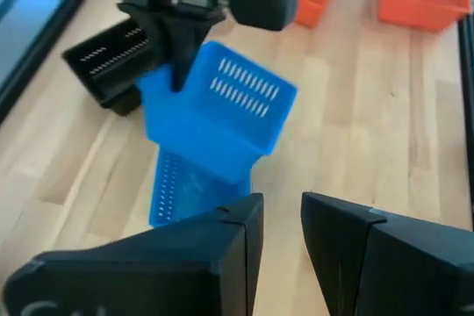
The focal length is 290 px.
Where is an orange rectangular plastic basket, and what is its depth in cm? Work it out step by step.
Location: (424, 14)
Edge pixels: (379, 15), (463, 15)
Span in pixels = 463 − 379 = 84 px
Actual span ≈ 15.8 cm
Depth = focal length × actual span ÷ span in pixels = 290 × 15.8 ÷ 84 = 54.5 cm
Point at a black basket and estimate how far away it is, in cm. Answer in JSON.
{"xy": [110, 58], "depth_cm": 46.5}
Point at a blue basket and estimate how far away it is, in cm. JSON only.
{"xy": [190, 192], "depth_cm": 39.7}
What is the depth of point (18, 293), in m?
0.039
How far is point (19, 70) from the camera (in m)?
0.464
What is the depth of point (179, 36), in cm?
22.2
